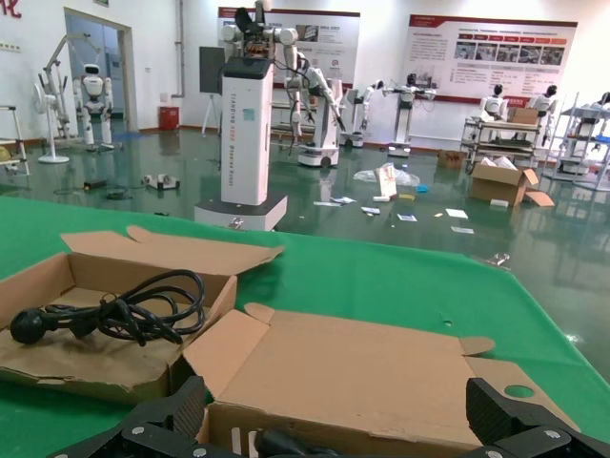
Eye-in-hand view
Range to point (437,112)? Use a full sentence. The z-distance from the camera to point (437,112) is 20.6 ft.
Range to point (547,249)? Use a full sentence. The z-distance from the camera to point (547,249) is 10.3 ft.
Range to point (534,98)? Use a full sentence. The z-distance from the camera to point (534,98) is 18.5 ft.
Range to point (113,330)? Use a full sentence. The z-distance from the camera to point (113,330) is 1.3 ft.
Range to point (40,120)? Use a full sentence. The z-distance from the camera to point (40,120) is 16.1 ft.
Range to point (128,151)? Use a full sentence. The z-distance from the camera to point (128,151) is 18.6 ft.
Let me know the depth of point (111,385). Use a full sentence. Point (111,385) lies at roughly 1.0 ft from the camera.
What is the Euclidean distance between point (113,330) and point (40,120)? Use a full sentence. Point (113,330) and point (40,120) are 19.1 ft apart.
